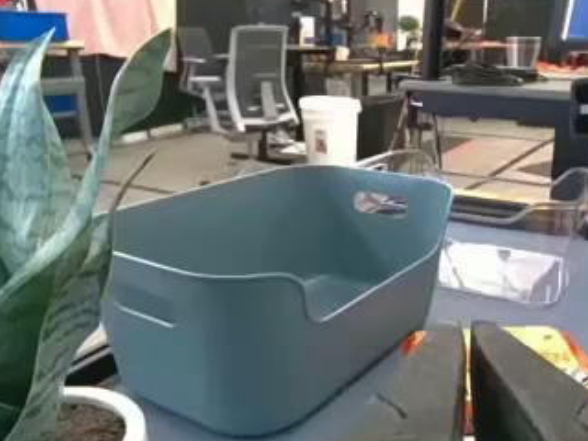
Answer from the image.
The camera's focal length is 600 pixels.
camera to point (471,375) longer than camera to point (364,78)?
no
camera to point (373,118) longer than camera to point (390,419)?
yes
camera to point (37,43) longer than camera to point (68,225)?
yes
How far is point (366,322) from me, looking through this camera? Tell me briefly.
Estimated at 41.6 cm.
